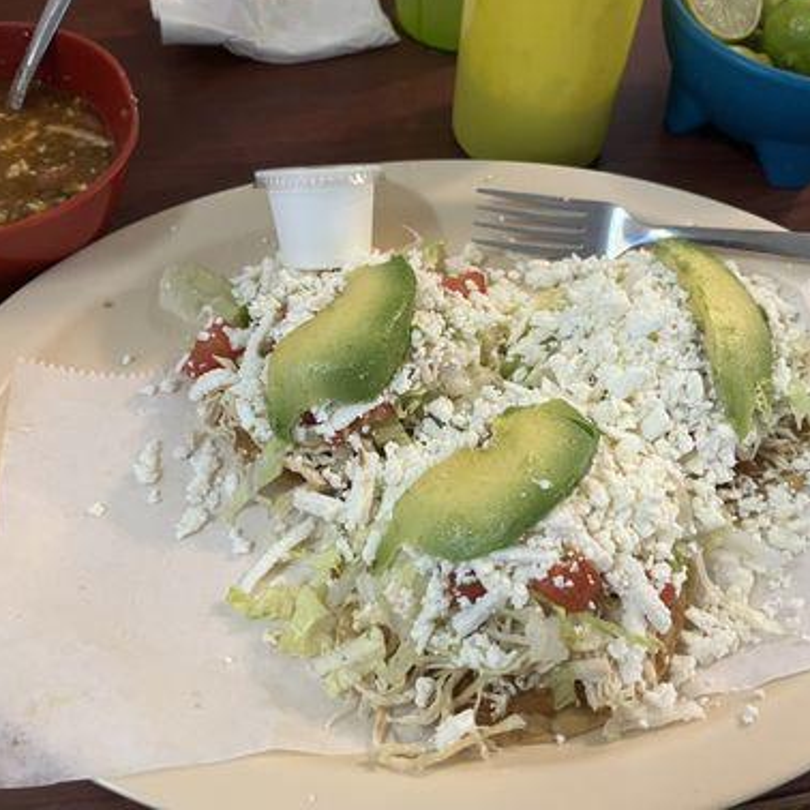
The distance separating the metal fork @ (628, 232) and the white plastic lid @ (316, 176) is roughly 5 inches.
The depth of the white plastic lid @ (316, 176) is 22 inches.
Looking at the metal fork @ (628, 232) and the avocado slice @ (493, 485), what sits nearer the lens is the avocado slice.
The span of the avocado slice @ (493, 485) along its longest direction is 3 inches.
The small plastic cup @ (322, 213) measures 2 inches across.
